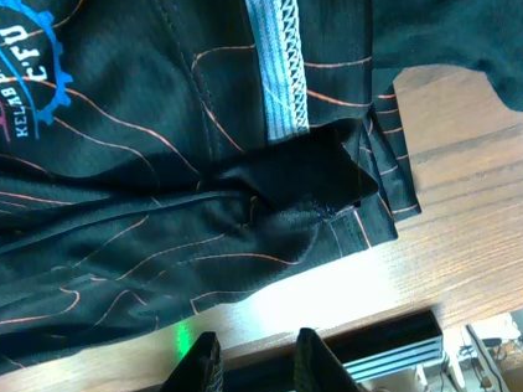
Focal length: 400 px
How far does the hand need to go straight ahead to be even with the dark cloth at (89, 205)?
5.2 cm
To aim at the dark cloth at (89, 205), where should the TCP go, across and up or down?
left: 5.6 cm and up: 1.8 cm
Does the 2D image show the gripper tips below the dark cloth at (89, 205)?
yes
